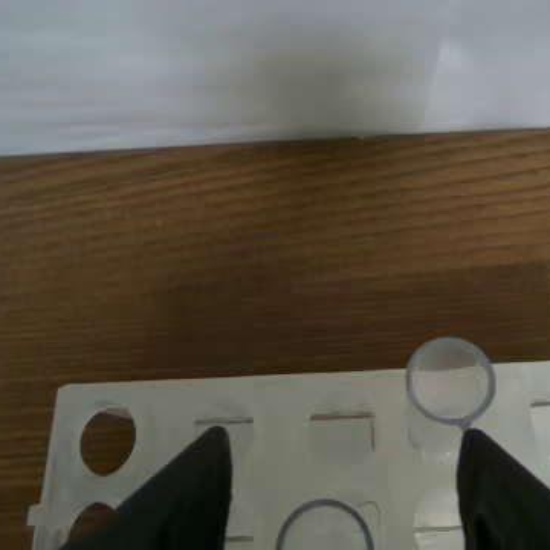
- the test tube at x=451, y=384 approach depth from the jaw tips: 3.5 centimetres.
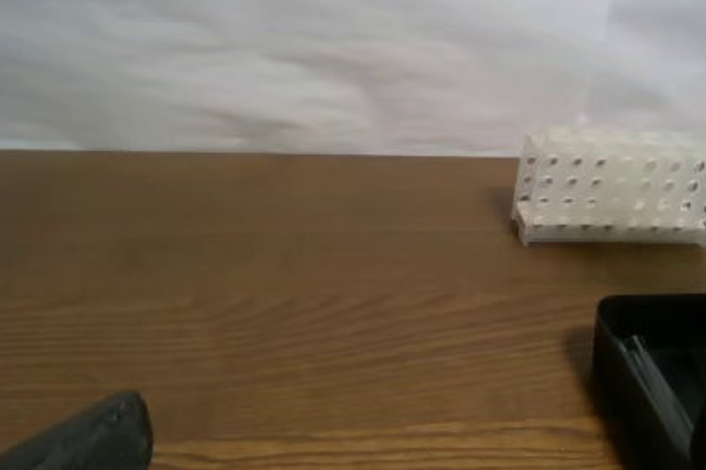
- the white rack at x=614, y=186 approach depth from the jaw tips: 37.4 centimetres.
